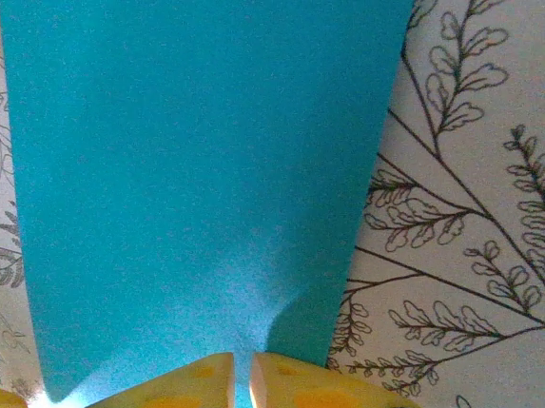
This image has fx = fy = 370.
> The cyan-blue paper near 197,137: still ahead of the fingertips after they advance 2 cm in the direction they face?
Nope
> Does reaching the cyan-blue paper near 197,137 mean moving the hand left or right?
Left
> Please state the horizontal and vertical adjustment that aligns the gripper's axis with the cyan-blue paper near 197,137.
Left: 1.1 cm and up: 5.6 cm
